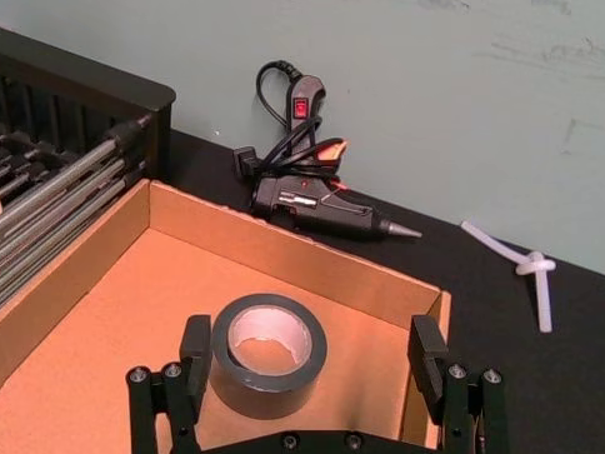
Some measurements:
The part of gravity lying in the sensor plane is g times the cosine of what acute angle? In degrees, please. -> 42
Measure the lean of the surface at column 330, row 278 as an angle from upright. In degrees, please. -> 4
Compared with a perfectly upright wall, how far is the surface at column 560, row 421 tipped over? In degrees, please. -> 90
